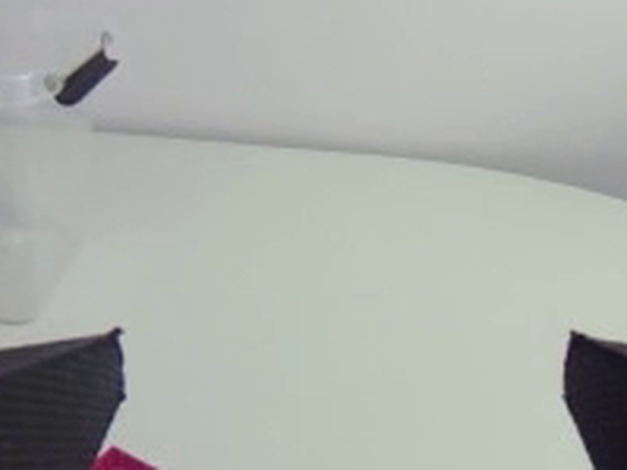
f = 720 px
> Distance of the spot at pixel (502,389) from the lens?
approx. 0.45 metres
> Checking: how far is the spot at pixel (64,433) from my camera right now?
approx. 0.09 metres
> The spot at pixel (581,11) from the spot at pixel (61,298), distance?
approx. 0.62 metres
